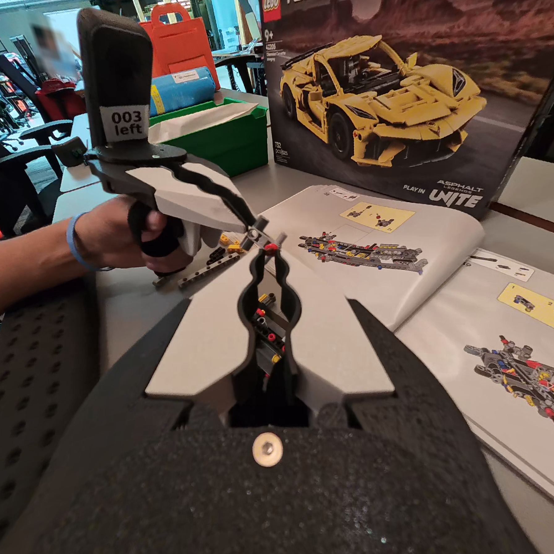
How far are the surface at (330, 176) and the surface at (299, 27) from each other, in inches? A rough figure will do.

8 inches

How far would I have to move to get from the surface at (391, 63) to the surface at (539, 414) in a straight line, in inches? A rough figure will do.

15 inches

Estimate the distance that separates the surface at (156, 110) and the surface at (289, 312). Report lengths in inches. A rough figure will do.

48 inches

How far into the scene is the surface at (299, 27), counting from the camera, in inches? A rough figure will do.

14 inches

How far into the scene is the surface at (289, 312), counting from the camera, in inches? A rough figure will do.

4 inches

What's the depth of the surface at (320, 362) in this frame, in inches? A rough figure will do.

3 inches

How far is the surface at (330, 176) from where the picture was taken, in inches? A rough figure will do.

18 inches

